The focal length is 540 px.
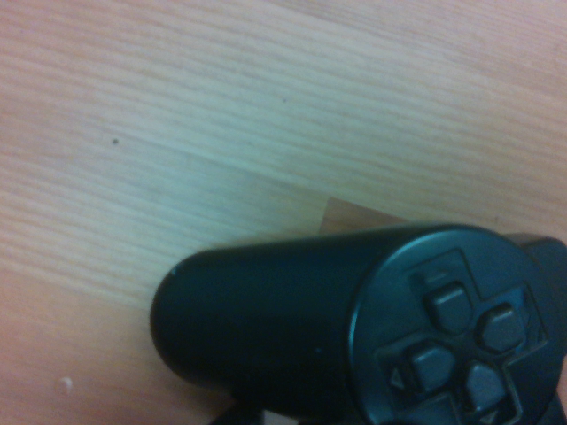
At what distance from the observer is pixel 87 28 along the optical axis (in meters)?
0.151

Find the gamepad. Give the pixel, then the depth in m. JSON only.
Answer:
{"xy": [354, 336], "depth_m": 0.096}

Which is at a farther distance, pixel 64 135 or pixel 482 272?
pixel 64 135

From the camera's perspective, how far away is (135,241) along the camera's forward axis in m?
0.150

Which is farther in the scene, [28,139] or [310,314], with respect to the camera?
[28,139]

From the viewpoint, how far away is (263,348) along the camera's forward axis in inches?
4.40

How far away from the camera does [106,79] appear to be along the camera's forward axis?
0.495ft

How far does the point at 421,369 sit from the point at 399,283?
0.015m

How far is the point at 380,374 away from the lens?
0.096 m

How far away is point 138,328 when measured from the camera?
0.491ft

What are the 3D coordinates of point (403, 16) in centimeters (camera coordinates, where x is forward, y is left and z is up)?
(15.8, -3.5, 5.8)

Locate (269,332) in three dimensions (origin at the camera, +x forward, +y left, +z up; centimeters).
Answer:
(11.1, 0.3, -2.5)

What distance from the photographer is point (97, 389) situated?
0.148 metres

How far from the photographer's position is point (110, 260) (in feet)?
0.491

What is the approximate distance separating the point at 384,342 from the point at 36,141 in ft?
0.359

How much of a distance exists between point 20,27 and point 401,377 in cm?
13.4

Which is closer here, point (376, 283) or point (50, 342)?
point (376, 283)

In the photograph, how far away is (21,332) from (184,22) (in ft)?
0.318
